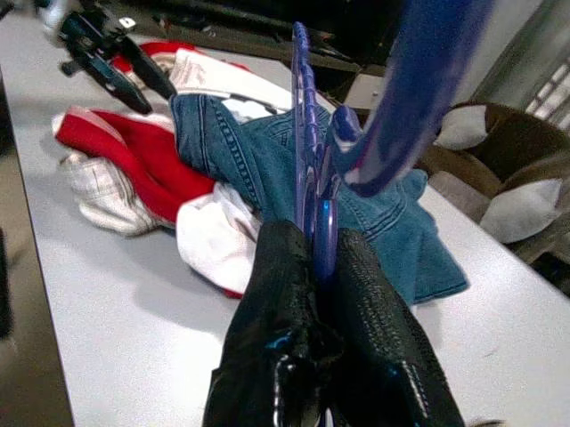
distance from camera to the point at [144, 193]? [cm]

33.4 cm

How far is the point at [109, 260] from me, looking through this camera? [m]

0.314 m

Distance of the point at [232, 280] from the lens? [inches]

12.3 in

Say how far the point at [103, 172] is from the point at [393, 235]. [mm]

277 mm

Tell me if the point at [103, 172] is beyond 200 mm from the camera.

Yes

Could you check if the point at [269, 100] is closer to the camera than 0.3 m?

No

